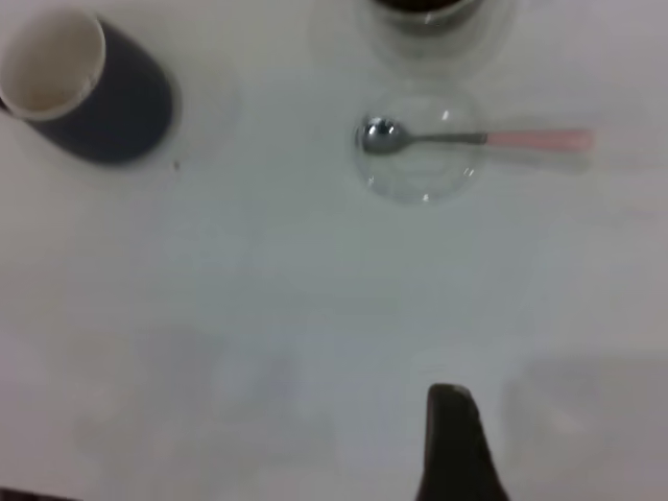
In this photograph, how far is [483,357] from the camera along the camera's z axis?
39.3 cm

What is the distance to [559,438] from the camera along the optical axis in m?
0.375

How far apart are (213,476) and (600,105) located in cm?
34.5

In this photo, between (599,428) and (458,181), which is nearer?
(599,428)

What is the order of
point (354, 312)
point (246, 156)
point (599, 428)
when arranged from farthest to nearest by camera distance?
point (246, 156) → point (354, 312) → point (599, 428)

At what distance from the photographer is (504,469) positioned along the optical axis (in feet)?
1.243

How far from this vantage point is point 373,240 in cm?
42.3

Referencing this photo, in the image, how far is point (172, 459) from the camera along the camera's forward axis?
0.426 metres

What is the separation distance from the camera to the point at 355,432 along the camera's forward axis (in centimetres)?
40.2

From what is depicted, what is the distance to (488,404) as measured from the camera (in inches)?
15.25

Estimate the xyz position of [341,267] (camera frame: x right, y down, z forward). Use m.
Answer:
(0.009, 0.007, 0.424)

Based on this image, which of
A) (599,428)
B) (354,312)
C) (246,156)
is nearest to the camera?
(599,428)

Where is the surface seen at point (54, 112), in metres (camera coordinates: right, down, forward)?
(-0.169, -0.089, 0.395)

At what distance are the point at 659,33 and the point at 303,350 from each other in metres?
0.307

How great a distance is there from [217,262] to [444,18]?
0.216 metres

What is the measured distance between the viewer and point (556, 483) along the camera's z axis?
371 mm

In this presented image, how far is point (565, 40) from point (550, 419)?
0.801 ft

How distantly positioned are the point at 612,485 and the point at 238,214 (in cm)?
28.9

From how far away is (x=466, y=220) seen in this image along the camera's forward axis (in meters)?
0.412

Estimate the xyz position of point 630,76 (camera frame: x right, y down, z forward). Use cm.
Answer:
(19.2, -11.5, 40.8)

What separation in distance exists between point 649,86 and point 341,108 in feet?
0.649

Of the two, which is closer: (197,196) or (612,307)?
(612,307)
